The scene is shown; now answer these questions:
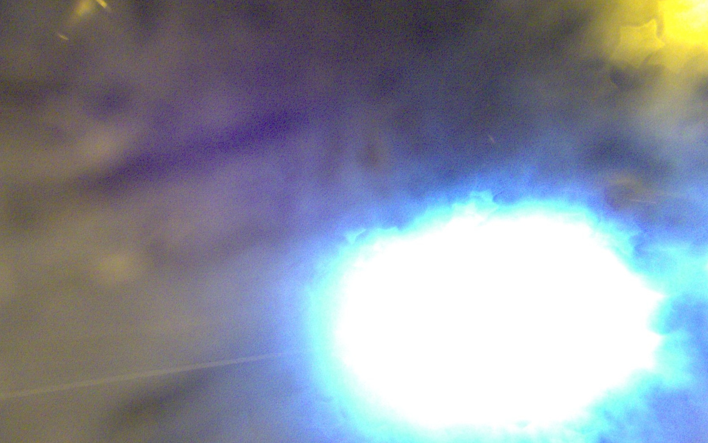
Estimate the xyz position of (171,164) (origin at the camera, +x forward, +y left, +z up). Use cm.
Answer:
(583, 258, 76)

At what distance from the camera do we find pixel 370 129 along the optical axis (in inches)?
297

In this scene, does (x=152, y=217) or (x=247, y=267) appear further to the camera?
(x=247, y=267)

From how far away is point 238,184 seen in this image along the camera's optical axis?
6.39 m

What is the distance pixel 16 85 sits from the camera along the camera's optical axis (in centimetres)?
484

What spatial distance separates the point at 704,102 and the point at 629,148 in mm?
2125

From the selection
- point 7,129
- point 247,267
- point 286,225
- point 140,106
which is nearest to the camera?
point 7,129

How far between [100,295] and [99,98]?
2441 millimetres

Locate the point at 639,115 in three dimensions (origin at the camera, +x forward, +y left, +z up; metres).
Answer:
(11.87, -7.98, 2.84)

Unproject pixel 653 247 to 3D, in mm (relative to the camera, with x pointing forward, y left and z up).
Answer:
(3662, -2583, -219)

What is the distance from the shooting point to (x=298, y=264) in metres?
6.79

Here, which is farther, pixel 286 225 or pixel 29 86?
pixel 286 225

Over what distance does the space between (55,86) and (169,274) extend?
8.65 feet

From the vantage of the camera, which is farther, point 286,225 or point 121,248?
point 286,225

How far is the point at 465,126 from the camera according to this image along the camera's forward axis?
8728 mm

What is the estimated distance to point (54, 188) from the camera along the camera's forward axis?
16.9ft

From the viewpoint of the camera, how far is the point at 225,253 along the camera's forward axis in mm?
6198

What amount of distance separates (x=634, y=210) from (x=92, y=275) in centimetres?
627

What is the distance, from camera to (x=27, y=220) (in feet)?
16.3

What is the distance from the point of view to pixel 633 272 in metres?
3.57

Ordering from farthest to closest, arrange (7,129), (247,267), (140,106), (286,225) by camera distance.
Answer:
(286,225) > (247,267) > (140,106) > (7,129)

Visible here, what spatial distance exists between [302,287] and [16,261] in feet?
12.2

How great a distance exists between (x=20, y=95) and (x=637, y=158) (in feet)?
47.9
